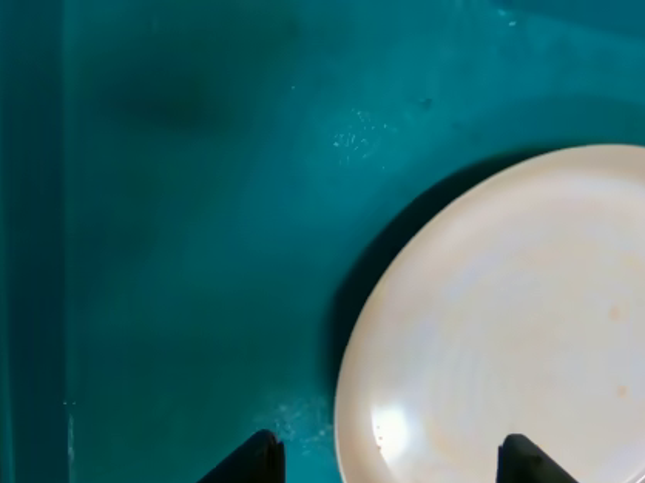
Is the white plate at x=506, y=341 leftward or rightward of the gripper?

right

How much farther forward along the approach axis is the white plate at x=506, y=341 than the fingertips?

4 in

